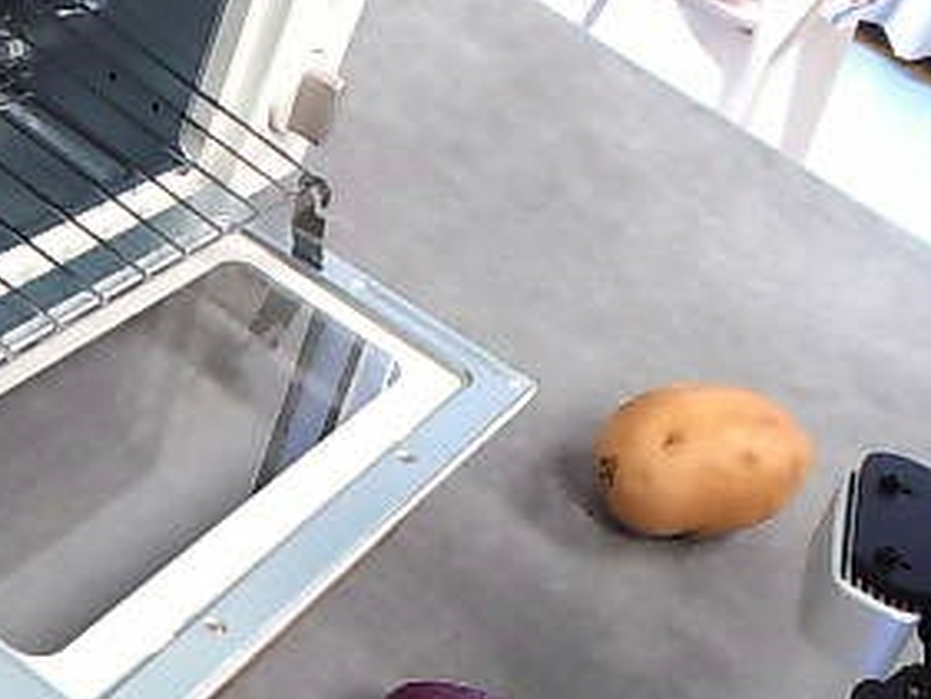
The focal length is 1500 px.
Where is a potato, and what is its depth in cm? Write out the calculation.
Location: (697, 455)
Edges: (598, 460), (810, 460)
Apparent size = 810 − 598 = 212 px
Real size ≈ 8.6 cm
Depth = focal length × real size / apparent size = 1500 × 8.6 / 212 = 60.8 cm
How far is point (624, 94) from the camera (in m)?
0.904
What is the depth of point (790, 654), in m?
0.604
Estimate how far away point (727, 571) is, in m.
0.629
